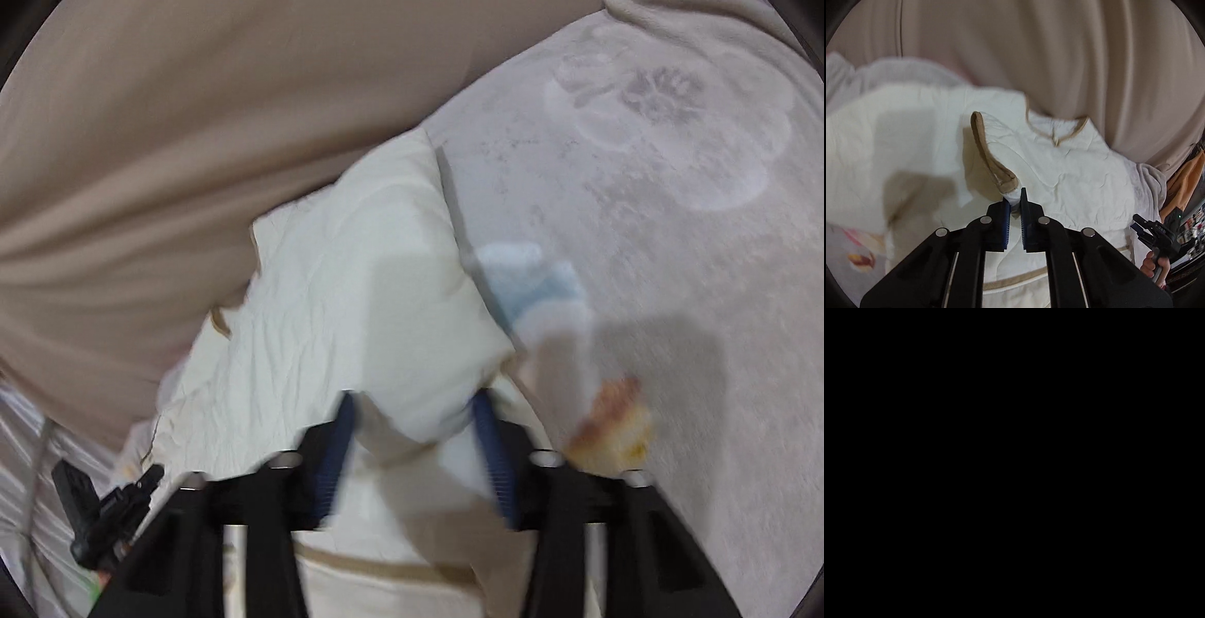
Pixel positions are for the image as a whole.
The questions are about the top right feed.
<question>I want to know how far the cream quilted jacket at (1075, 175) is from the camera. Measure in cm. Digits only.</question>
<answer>26.6</answer>
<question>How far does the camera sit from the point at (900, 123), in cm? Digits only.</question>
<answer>15.8</answer>
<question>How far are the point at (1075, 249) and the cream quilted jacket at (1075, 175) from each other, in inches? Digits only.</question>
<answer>8.7</answer>
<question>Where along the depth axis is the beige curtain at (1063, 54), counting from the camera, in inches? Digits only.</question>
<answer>8.2</answer>
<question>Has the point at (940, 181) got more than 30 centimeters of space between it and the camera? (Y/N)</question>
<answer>N.</answer>
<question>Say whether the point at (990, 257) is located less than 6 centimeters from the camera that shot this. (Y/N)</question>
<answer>N.</answer>
